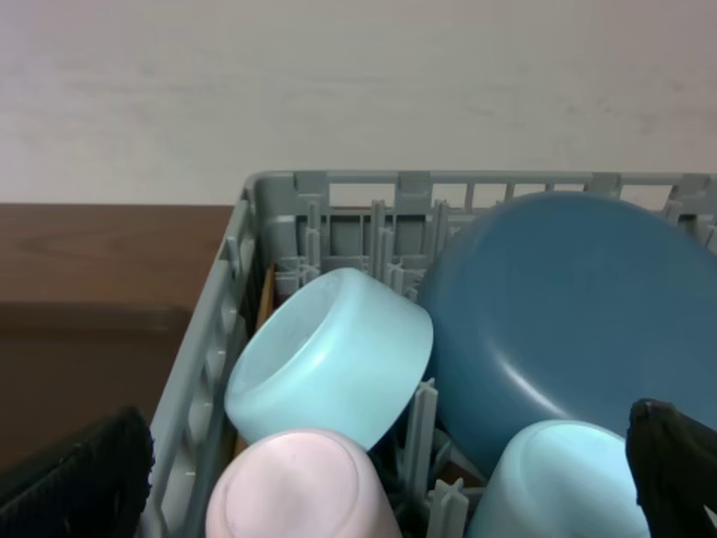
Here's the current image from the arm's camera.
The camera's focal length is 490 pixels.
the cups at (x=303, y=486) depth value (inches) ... 6
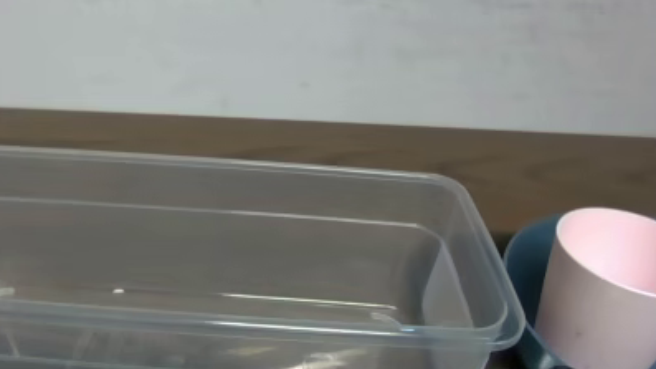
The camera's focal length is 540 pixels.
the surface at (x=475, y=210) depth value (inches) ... 11
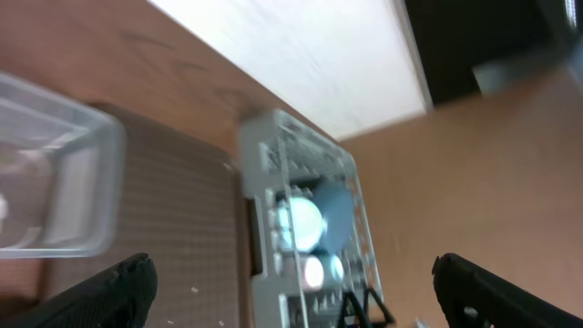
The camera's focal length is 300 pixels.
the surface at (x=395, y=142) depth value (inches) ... 43
